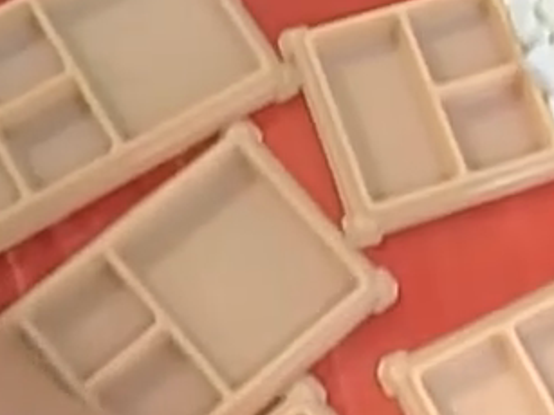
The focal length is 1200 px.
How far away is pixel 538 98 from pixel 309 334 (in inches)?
4.42

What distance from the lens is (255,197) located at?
40.6 centimetres

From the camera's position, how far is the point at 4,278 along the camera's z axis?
1.302 ft

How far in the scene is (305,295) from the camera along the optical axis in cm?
38.5

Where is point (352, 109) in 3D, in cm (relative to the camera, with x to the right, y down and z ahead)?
(2.7, -3.5, 42.9)

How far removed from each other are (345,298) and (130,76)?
0.106 metres

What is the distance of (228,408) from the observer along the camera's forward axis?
0.378 m

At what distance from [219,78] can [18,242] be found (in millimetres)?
85

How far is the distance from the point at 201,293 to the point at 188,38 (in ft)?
0.294

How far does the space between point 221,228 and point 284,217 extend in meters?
0.021

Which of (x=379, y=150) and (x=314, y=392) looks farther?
(x=379, y=150)

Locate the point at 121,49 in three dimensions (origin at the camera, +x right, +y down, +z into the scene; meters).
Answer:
(-0.053, -0.054, 0.418)

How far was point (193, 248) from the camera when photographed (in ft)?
1.312

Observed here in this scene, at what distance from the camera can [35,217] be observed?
0.400 meters

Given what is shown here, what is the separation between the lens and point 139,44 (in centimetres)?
41.8

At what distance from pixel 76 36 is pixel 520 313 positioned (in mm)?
179

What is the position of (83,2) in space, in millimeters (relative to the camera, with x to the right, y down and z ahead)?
(-67, -71, 423)

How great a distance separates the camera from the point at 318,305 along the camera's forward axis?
0.383 metres

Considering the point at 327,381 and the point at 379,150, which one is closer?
the point at 327,381

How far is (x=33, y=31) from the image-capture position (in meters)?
0.423

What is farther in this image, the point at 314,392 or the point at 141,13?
the point at 141,13
